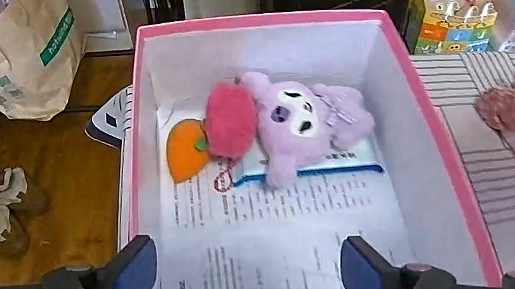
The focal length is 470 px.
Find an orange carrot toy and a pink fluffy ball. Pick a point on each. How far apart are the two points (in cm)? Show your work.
Orange carrot toy: pixel (185, 149), depth ≈ 37.5 cm
Pink fluffy ball: pixel (229, 120), depth ≈ 35.9 cm
Difference across the image ≈ 4.2 cm
Depth difference = 37.5 − 35.9 = 1.6 cm
Total distance = √(difference across the image² + depth difference²) = √(4.2² + 1.6²) = 4.5 cm
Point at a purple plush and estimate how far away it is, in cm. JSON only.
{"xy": [298, 122], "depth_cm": 37.1}
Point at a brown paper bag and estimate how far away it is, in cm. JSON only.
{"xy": [21, 51], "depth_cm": 95.0}
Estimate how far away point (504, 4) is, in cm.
122.4
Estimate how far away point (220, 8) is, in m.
1.251
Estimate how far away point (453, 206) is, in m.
0.281
